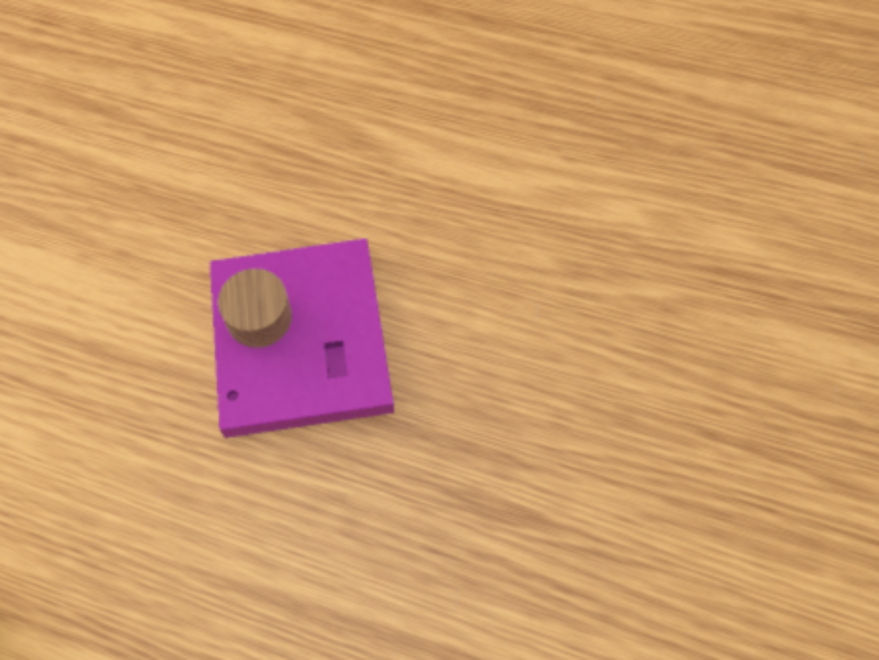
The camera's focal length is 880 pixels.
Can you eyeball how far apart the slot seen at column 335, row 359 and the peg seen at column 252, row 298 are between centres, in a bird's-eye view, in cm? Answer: Approx. 5 cm
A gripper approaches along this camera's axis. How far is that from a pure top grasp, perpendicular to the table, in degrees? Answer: Approx. 24°
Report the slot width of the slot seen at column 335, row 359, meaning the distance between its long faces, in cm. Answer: Approx. 1 cm
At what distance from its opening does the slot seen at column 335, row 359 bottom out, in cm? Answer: Approx. 1 cm
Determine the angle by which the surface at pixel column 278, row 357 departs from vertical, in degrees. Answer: Approx. 90°
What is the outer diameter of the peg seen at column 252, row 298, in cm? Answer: Approx. 4 cm
